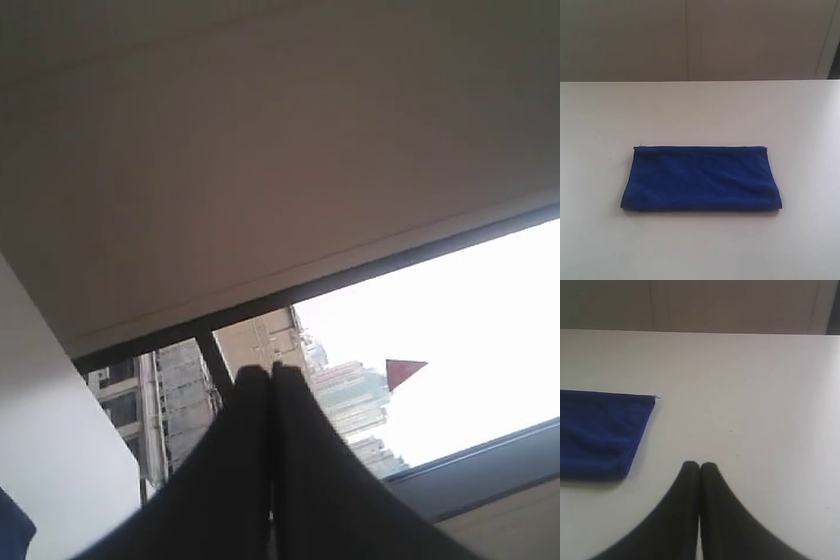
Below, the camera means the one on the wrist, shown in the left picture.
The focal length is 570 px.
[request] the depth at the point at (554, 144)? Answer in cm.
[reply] 115.2cm
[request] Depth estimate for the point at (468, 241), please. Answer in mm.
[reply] 1214mm
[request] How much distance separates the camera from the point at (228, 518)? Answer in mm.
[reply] 68mm
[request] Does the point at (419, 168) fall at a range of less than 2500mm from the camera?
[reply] yes
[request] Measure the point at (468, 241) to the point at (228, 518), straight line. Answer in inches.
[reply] 48.0in
